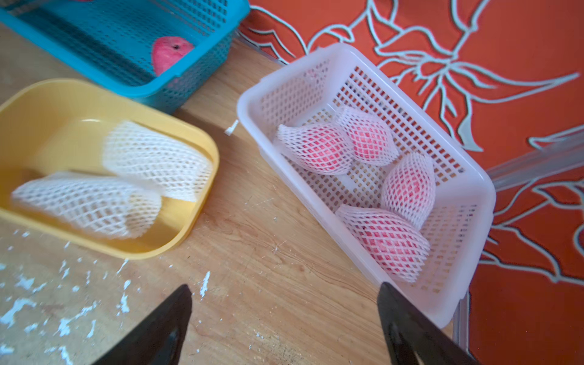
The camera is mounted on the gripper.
> How far is the yellow tray @ (47, 107) displaced sideways from the gripper fingers, in centimeters?
Left 31.6 cm
> How far away along the pointing direction is the white basket @ (480, 205) from the gripper fingertips, in centimeters?
19.8 cm
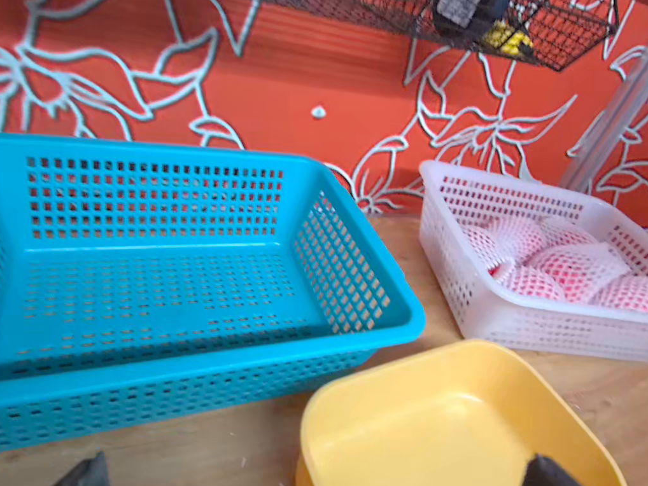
> How far is the yellow tray @ (424, 462) displaced sideways from the gripper fingers, in centimeters?
Right 9.2 cm
> How far away along the pointing direction is the yellow tray @ (424, 462) from the gripper fingertips, in centimeters?
17.9 cm
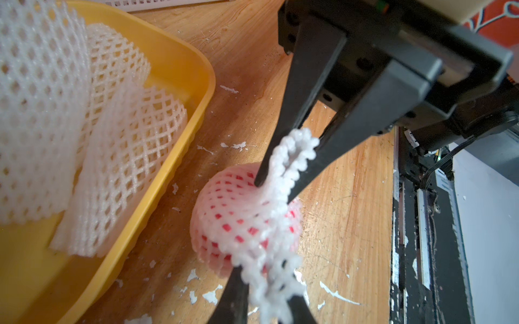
> How far is the yellow plastic tray @ (179, 56) displaced sideways from the gripper fingers, in centimeters?
Left 9.1 cm
> How far away along the pointing direction is the yellow plastic tray @ (179, 56) from the gripper fingertips, in centimeters?
16.3 cm
